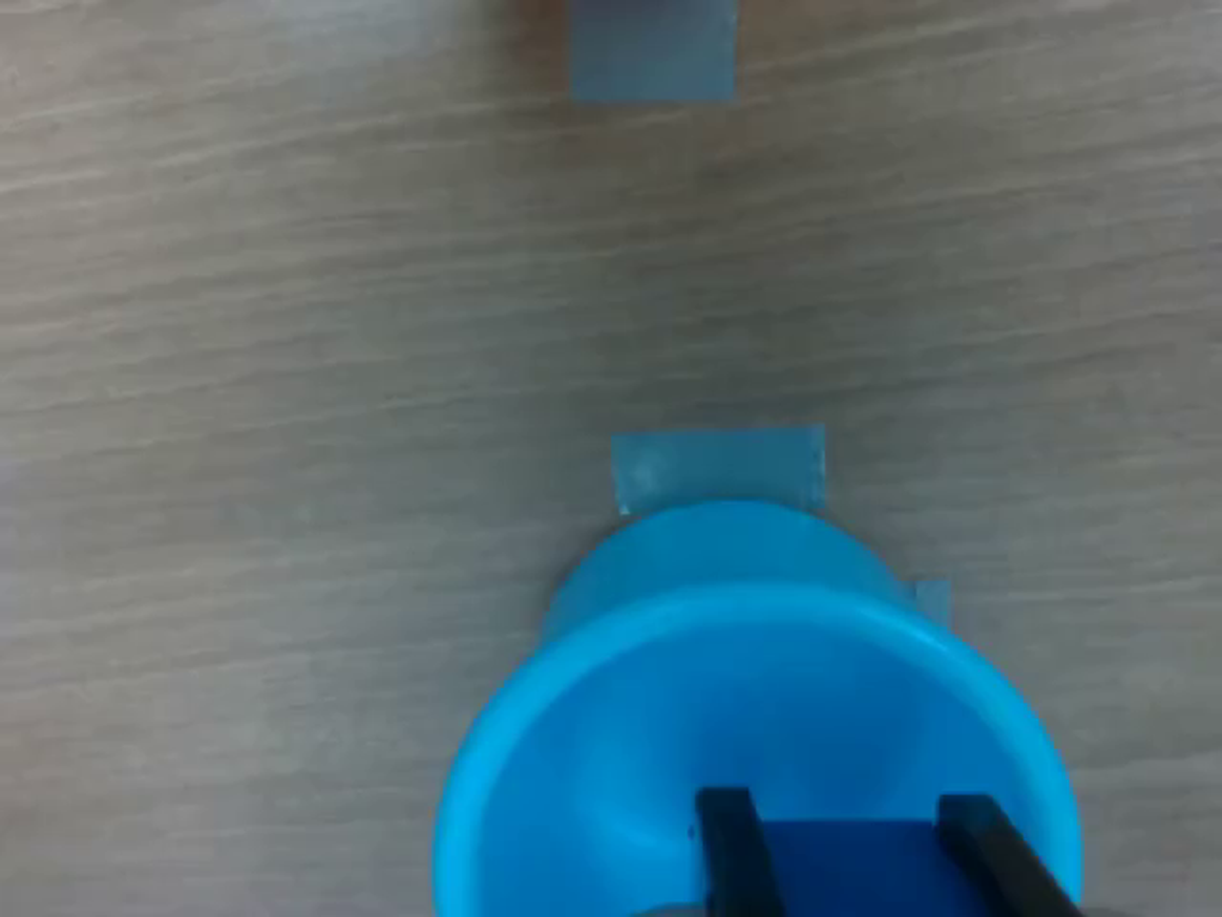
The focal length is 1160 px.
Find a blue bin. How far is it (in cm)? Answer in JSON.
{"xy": [732, 644], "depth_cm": 24.9}
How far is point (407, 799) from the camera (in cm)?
26.5
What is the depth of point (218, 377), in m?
0.24
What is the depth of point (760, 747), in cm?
25.5
